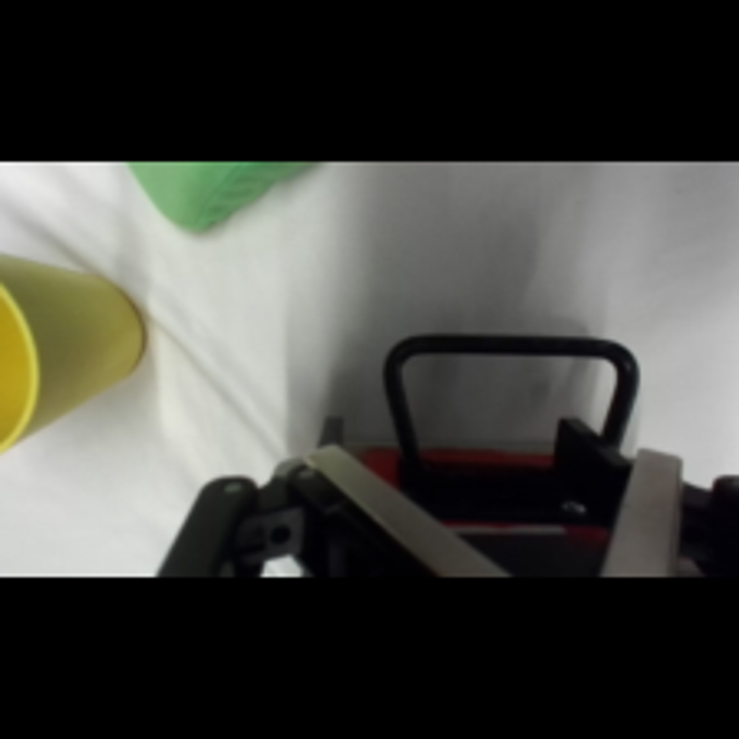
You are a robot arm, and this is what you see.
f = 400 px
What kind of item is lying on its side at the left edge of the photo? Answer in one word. Cup
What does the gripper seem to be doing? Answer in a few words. Reaching for a handled object
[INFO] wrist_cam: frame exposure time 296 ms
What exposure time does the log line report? 296 ms
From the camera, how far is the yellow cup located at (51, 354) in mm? 140
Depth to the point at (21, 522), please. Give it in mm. 232
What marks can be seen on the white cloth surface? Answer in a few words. Soft creases and shadows
